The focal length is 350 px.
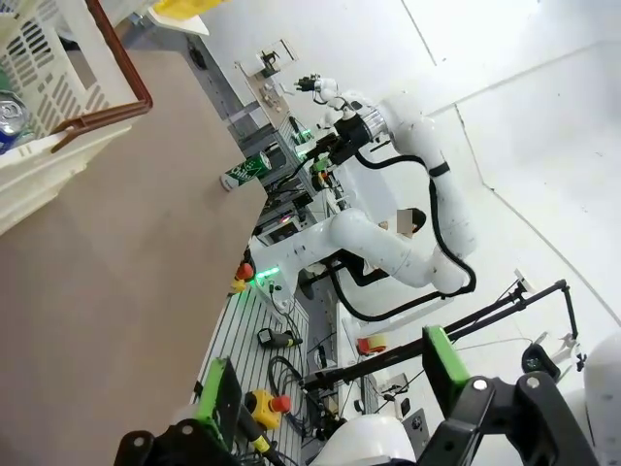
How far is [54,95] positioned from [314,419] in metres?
1.036

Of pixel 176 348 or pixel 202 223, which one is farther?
pixel 202 223

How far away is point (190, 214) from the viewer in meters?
0.667

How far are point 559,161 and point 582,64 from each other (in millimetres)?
1337

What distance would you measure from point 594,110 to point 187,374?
509.1 cm

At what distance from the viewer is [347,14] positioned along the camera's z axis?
3.211m

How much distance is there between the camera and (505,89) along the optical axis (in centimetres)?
343.0

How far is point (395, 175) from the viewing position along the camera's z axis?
4.173 meters

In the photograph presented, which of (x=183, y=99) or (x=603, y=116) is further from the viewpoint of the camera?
(x=603, y=116)

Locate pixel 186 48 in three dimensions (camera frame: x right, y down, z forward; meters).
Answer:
(-1.414, -2.207, 3.184)

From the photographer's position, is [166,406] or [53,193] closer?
[53,193]

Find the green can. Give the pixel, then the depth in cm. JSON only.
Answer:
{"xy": [245, 172], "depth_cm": 85.8}

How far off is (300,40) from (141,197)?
3.687m

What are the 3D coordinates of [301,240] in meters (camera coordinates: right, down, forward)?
(-0.050, -0.036, 1.105)

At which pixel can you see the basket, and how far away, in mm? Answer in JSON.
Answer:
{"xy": [58, 108], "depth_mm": 320}

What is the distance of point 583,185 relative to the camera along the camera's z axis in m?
3.033

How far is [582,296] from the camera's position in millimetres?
2303

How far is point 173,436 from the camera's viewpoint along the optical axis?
9.2 centimetres

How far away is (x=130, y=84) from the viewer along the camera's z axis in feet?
1.009
